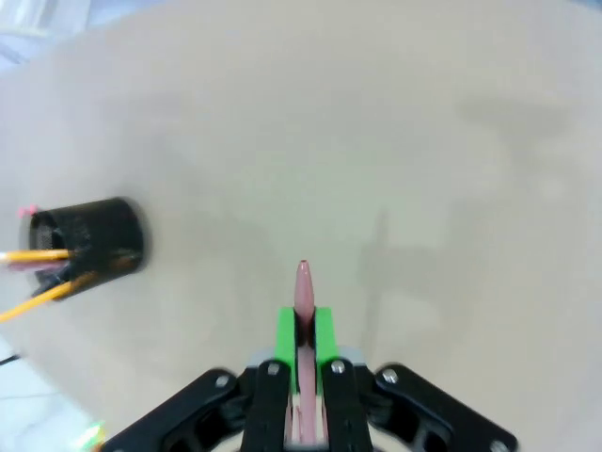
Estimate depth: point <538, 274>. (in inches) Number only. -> 7.8
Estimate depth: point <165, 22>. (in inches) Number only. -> 10.1
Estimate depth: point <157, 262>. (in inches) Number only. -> 12.4
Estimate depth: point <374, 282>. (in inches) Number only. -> 9.6
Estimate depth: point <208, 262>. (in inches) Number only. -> 11.5
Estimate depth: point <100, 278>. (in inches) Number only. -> 10.7
